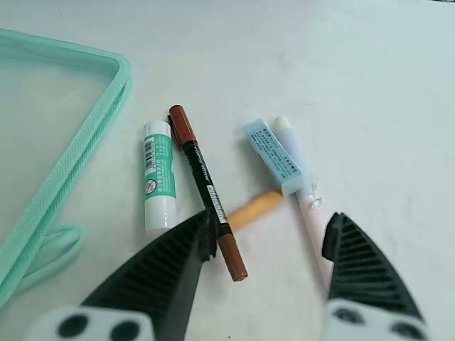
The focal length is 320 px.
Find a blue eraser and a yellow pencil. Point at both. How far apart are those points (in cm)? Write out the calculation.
Blue eraser: pixel (274, 155), depth ≈ 19.9 cm
Yellow pencil: pixel (256, 207), depth ≈ 19.5 cm
Gap across the image ≈ 3.4 cm
Depth gap = 19.9 - 19.5 = 0.4 cm
Straight-line distance = √(gap across the image² + depth gap²) = √(3.4² + 0.4²) = 3.4 cm
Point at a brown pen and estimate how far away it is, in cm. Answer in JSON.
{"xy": [207, 187], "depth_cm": 19.4}
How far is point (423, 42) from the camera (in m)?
0.273
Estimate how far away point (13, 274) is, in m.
0.174
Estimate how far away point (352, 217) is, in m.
0.201
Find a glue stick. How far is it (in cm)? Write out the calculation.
Position in the image: (158, 177)
Opposite edges: (144, 180), (174, 179)
Size in pixels = √((174 - 144)² + (180 - 179)²) = 30 px
Physical size ≈ 1.8 cm
Distance from the camera = focal length × physical size / size in pixels = 320 × 1.8 / 30 = 19.2 cm
